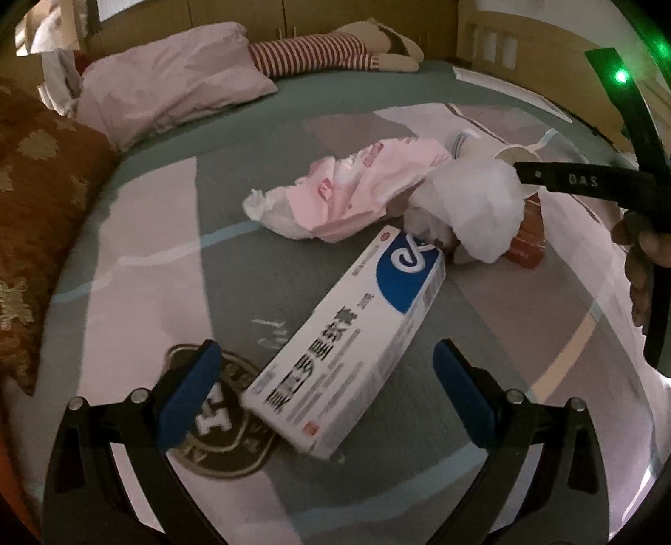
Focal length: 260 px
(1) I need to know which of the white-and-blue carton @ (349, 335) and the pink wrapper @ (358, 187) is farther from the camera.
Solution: The pink wrapper
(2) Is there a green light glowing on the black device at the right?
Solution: Yes, a green light is glowing on it.
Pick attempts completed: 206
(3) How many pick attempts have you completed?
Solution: 206 pick attempts
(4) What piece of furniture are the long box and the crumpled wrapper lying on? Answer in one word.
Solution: Bed
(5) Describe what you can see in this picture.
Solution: Your open gripper is over a bed with a patterned sheet, where a white and blue box lies near a crumpled pink wrapper and a crumpled white item, with pillows and a stuffed toy further back.
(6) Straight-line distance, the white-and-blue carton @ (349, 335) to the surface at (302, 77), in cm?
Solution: 76.9 cm
